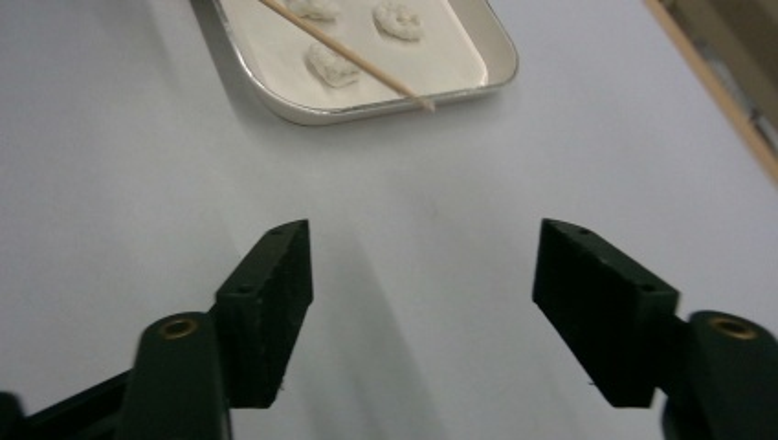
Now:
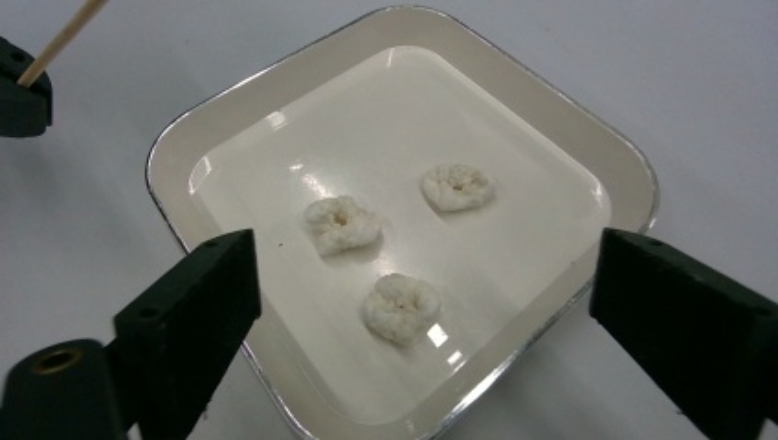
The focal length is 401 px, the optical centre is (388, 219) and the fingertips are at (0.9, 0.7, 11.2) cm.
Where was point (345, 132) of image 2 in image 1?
out of view
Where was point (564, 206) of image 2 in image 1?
[459, 68]
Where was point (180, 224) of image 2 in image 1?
out of view
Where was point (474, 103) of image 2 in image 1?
out of view
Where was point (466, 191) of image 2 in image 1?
[404, 24]
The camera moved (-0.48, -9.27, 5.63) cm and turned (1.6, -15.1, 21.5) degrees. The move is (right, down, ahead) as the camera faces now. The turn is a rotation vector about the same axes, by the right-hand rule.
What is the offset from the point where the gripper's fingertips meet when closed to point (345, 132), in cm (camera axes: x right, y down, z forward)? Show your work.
In image 1: out of view, so can't triangulate
Estimated depth ≈ 17.6 cm
Right of the camera = (x - centre x) × depth / focal length = (345 - 388) × 17.6 / 401 = -1.9 cm
Down from the camera = (y - centre y) × depth / focal length = (132 - 219) × 17.6 / 401 = -3.8 cm
From the fingertips = (right, down, depth) - fingertips = (-1.9, -3.8, 17.6) - (0.9, 0.7, 11.2) = (-2.8, -4.5, 6.4) cm
Would closing now pinch that exact spot? no
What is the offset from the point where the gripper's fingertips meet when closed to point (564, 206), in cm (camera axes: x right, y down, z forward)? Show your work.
In image 1: (459, 68)
Lens distortion: small
Corrected for the turn = (459, 68) rotated by (-1.6, 15.1, -21.5) degrees = (508, 35)
Shift in y = 35 - 206 = -171 px
Pixels from centre = 35 - 219 = -184 px
Depth = (focal length × move down - pixels from centre × move ahead) / shift = (401 × (-9.27) - (-184) × 5.63) / (-171) = (-3717.27 - (-1035.92)) / (-171) = -2681.35 / (-171) = 15.7 cm
Right of the camera = (x - centre x) × depth / focal length = (564 - 388) × 15.7 / 401 = 6.9 cm
Down from the camera = (y - centre y) × depth / focal length = (206 - 219) × 15.7 / 401 = -0.5 cm
From the fingertips = (right, down, depth) - fingertips = (6.9, -0.5, 15.7) - (0.9, 0.7, 11.2) = (6.0, -1.2, 4.5) cm
Would closing now pinch that exact spot? no
